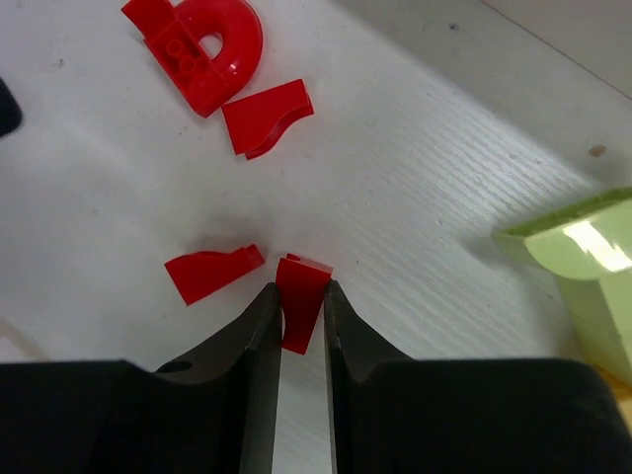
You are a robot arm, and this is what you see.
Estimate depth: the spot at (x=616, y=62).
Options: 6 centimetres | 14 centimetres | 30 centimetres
14 centimetres
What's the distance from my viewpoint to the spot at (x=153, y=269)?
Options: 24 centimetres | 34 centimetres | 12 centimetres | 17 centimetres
17 centimetres
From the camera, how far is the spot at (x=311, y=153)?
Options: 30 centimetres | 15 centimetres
15 centimetres
